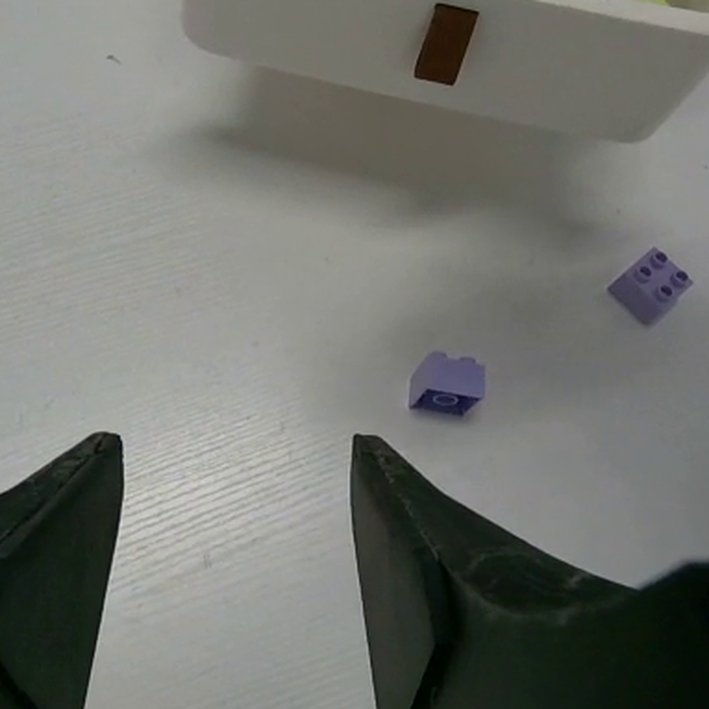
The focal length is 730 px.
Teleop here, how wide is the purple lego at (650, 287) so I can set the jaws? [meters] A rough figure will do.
0.04 m
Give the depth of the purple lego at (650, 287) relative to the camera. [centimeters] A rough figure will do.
43 cm
